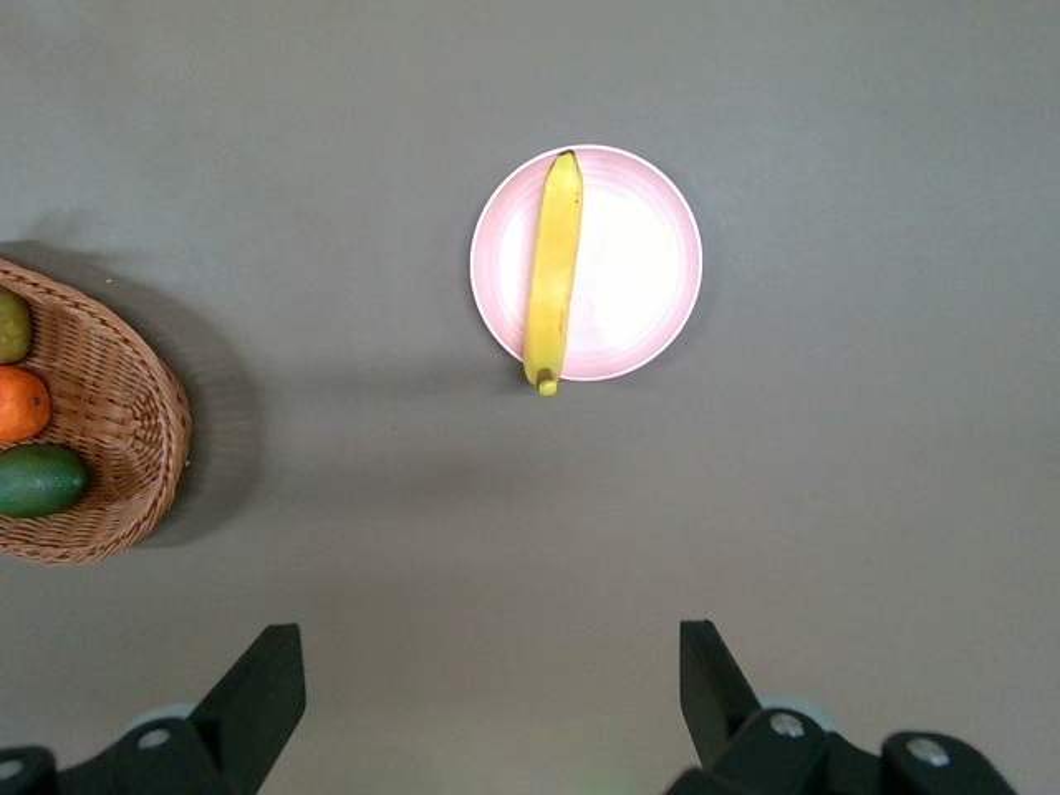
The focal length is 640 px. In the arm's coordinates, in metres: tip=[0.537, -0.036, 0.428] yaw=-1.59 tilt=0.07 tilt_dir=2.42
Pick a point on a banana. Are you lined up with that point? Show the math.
Banana: at (549, 267)
Where the gripper would land: (537, 386)
Gap right in the picture ~ 0.011 m
Gap up in the picture ~ 0.105 m
Picture right, in the arm's axes = (cos(yaw), sin(yaw)) = (cos(-1.59), sin(-1.59)) = (-0.019, -1.000)
Picture up, in the arm's axes = (-sin(yaw), cos(yaw)) = (1.000, -0.019)
Move = gap right * picture right + gap up * picture up = 0.011 * (-0.019, -1.000) + 0.105 * (1.000, -0.019) = (0.105, -0.013) m
New position = tip + move = (0.537, -0.036) + (0.105, -0.013) = (0.642, -0.049) m
Length of the move = sqrt(0.105**2 + (-0.013)**2) = 0.106 m
Lined up (within 0.02 m)? 0.106 >= 0.02, so no
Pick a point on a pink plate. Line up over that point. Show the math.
Pink plate: at (638, 274)
Where the gripper would land: (537, 386)
Gap right in the picture ~ 0.089 m
Gap up in the picture ~ 0.101 m
Picture right, in the arm's axes = (cos(yaw), sin(yaw)) = (cos(-1.59), sin(-1.59)) = (-0.019, -1.000)
Picture up, in the arm's axes = (-sin(yaw), cos(yaw)) = (1.000, -0.019)
Move = gap right * picture right + gap up * picture up = 0.089 * (-0.019, -1.000) + 0.101 * (1.000, -0.019) = (0.099, -0.091) m
New position = tip + move = (0.537, -0.036) + (0.099, -0.091) = (0.636, -0.127) m
Length of the move = sqrt(0.099**2 + (-0.091)**2) = 0.134 m
Lined up already (within 0.02 m)? 0.134 >= 0.02, so no
